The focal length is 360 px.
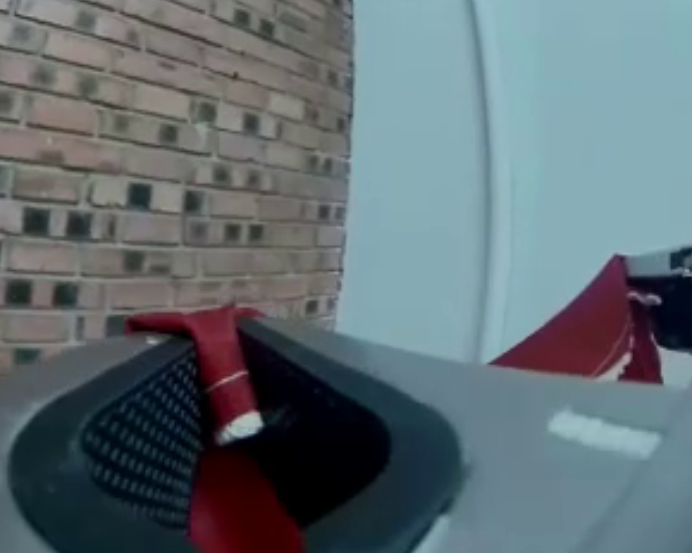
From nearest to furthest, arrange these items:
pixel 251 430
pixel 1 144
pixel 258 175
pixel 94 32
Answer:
pixel 251 430 → pixel 1 144 → pixel 94 32 → pixel 258 175

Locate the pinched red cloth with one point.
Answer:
[225, 415]

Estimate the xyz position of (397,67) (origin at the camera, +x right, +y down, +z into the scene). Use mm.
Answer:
(161, -513, 849)

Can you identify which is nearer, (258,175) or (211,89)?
(211,89)

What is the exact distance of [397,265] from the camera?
926 millimetres

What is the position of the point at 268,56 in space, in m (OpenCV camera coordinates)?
(-0.150, -0.489, 0.695)

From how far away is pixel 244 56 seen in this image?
646mm

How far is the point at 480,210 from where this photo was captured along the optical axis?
2.572ft

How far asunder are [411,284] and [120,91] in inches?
29.72

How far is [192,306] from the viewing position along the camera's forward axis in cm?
69.4

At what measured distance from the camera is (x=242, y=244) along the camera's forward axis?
0.754 meters

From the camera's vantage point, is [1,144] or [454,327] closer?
[1,144]

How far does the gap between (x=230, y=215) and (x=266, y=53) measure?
1.257 ft

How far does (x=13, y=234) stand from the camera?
400mm

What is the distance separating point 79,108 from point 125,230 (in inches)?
9.09

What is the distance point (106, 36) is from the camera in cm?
41.5

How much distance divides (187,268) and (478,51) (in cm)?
77.7

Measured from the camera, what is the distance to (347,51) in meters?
0.898
